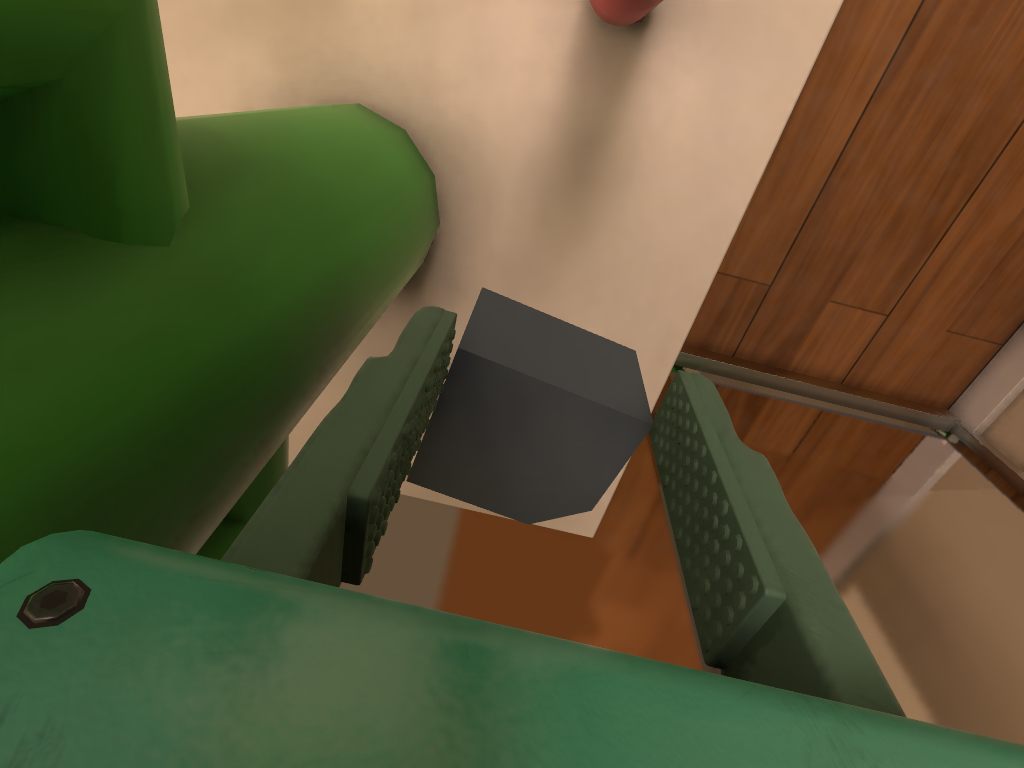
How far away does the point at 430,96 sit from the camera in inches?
10.23

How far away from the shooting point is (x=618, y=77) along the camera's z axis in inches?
9.77

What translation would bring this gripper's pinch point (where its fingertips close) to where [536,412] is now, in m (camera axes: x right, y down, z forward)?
(-0.006, 0.015, -0.002)

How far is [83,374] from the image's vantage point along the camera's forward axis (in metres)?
0.078

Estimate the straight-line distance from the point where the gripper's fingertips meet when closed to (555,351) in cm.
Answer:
1.0

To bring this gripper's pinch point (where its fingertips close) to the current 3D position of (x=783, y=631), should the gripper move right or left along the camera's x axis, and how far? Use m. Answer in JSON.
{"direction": "right", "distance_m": 0.027}

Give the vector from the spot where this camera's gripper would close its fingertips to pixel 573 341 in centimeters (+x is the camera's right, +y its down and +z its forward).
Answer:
(0.7, -0.8, 2.0)

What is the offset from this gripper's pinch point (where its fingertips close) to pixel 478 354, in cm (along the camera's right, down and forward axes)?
(-2.3, -0.1, -1.0)

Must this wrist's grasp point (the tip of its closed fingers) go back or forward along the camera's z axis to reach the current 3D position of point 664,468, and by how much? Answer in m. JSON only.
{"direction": "back", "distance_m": 0.020}

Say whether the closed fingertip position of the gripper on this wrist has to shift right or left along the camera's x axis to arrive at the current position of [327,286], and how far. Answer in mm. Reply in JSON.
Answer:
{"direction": "left", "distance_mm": 71}

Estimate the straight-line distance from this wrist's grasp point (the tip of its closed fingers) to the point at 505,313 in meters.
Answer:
0.029

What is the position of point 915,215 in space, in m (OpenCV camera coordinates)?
(0.819, -0.342, 1.001)

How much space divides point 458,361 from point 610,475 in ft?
0.196

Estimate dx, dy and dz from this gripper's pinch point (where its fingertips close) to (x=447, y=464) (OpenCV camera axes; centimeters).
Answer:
(-3.4, 3.2, 1.2)

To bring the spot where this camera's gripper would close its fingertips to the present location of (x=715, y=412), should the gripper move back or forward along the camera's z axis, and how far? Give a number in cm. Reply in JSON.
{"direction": "back", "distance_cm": 2.8}

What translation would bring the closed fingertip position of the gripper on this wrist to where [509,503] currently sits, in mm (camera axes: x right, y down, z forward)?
(-14, 46, 19)

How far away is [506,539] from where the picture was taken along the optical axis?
617mm

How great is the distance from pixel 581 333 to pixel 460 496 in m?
0.070

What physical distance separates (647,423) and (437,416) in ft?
0.202

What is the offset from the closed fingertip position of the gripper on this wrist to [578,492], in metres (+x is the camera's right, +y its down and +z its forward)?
(0.008, 0.042, 0.013)
